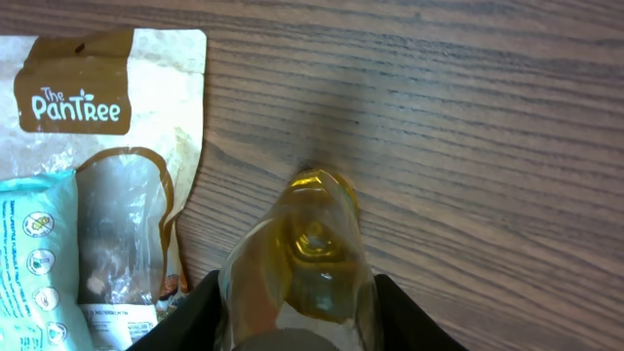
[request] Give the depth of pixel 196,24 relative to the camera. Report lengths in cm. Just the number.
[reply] 19.3
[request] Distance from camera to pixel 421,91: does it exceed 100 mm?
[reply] Yep.
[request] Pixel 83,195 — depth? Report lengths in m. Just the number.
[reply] 0.193
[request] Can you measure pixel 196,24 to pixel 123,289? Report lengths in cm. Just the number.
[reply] 16.5
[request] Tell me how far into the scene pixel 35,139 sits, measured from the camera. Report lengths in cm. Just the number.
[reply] 19.3
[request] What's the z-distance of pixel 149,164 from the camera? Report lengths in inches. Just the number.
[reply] 7.6
